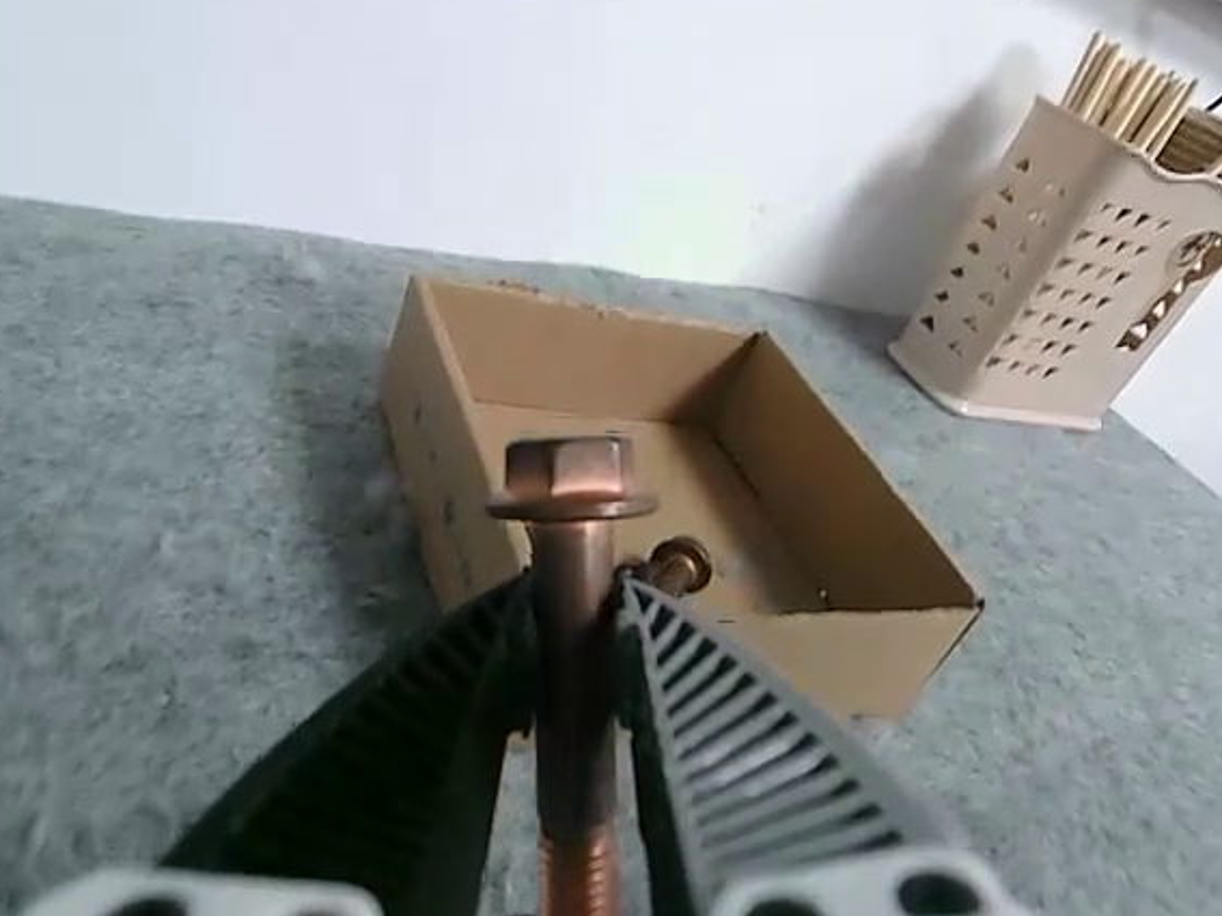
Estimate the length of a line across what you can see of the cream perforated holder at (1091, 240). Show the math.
True span ≈ 13.4 cm
Edges: (979, 196), (1180, 317)
Span in pixels = sqrt((1180 - 979)^2 + (317 - 196)^2) = 235 px
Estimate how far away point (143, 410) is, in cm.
30.4
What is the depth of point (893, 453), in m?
0.475
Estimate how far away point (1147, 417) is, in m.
0.753
